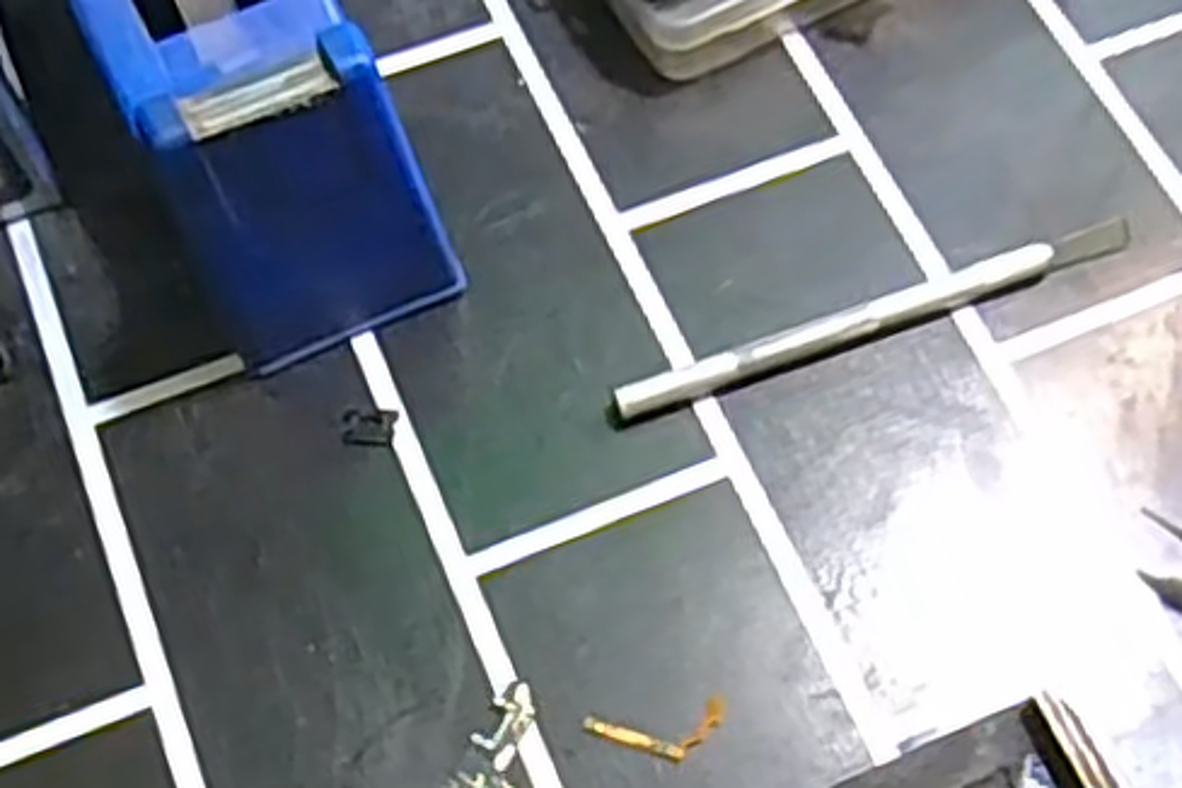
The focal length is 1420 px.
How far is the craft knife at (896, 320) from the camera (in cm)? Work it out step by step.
Opposite edges: (611, 412), (1128, 231)
Actual size across the line of sight ≈ 13.7 cm
Size in the image = sqrt((1128 - 611)^2 + (412 - 231)^2) = 548 px
Depth = focal length * actual size / size in the image = 1420 * 13.7 / 548 = 35.5 cm
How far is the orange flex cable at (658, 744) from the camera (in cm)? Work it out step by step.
Opposite edges: (585, 732), (727, 712)
Actual size across the line of sight ≈ 3.1 cm
Size in the image = sqrt((727 - 585)^2 + (732 - 712)^2) = 143 px
Depth = focal length * actual size / size in the image = 1420 * 3.1 / 143 = 30.8 cm
